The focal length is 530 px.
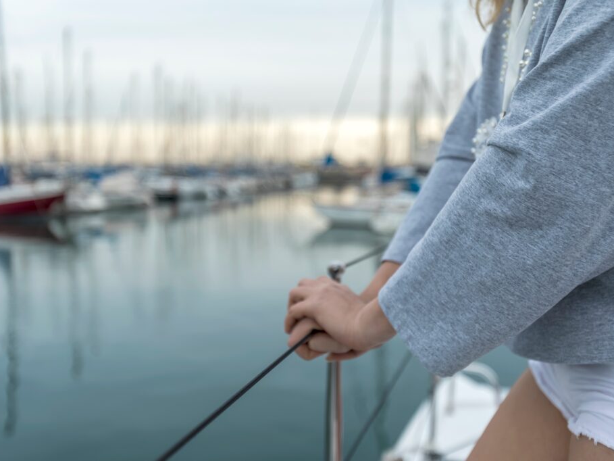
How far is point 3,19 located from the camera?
20.3m

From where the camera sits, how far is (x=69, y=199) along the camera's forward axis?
1014 inches

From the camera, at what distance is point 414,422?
2.97 meters

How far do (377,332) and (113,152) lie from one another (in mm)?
43635

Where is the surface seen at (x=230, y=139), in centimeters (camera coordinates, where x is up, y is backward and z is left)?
(839, -4888, 705)

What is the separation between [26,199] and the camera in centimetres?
2146

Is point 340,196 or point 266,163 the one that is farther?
point 266,163

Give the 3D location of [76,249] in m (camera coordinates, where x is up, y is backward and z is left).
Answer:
(-0.60, -16.49, 7.18)

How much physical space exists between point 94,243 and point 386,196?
1022 cm

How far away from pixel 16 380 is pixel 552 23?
7.73 metres

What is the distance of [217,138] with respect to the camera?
159ft

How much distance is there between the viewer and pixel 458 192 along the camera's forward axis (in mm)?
536

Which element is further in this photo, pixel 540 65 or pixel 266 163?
pixel 266 163

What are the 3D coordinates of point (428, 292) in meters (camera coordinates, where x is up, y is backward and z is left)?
(-0.06, -0.55, -0.13)

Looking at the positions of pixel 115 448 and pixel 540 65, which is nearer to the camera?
pixel 540 65

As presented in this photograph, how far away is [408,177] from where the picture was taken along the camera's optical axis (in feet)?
73.5

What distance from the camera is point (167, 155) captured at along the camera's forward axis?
41465 mm

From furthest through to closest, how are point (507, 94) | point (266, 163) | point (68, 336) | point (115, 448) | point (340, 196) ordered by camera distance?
point (266, 163), point (340, 196), point (68, 336), point (115, 448), point (507, 94)

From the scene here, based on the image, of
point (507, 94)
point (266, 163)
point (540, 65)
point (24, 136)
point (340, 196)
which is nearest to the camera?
point (540, 65)

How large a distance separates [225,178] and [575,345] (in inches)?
1790

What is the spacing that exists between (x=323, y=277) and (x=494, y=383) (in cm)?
212

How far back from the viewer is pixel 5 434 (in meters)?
5.61

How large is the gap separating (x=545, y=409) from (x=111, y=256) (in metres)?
16.0
